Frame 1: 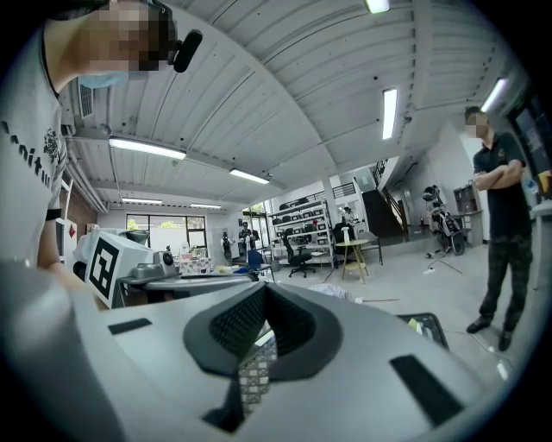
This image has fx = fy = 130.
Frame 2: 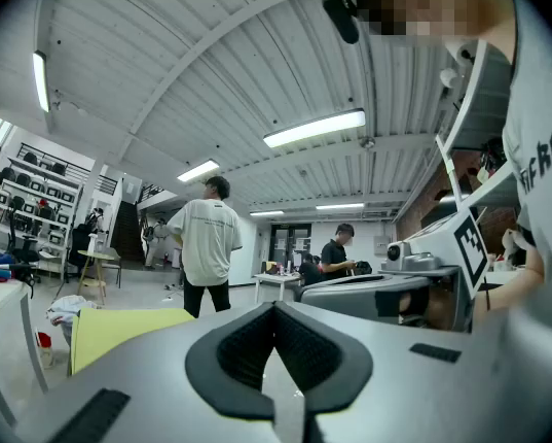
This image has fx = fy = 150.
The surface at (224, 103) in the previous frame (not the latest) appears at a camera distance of 1.32 m.
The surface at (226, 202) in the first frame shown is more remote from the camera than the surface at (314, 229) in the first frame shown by 1.08 m.
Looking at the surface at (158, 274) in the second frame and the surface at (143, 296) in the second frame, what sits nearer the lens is the surface at (143, 296) in the second frame.
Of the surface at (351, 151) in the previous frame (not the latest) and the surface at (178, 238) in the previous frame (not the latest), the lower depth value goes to the surface at (351, 151) in the previous frame (not the latest).
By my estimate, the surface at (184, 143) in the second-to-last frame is 1.82 m from the camera.
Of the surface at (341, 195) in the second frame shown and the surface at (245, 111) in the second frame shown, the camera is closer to the surface at (245, 111) in the second frame shown.
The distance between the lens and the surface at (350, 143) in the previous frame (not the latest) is 2.42 m.
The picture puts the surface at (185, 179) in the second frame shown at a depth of 2.78 m.
